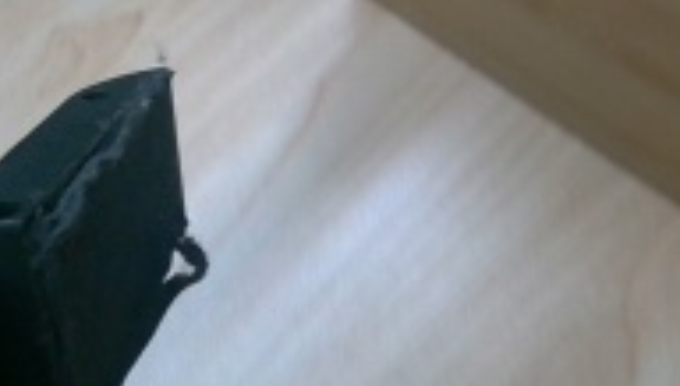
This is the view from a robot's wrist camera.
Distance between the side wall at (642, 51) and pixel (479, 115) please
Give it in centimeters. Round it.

6 cm

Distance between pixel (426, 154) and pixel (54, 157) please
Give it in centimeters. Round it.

13 cm

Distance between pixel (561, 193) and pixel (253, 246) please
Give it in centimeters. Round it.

8 cm

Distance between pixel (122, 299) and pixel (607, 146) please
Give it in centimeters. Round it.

14 cm

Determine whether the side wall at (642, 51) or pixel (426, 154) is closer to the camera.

The side wall at (642, 51)

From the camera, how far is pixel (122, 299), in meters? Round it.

0.08 m

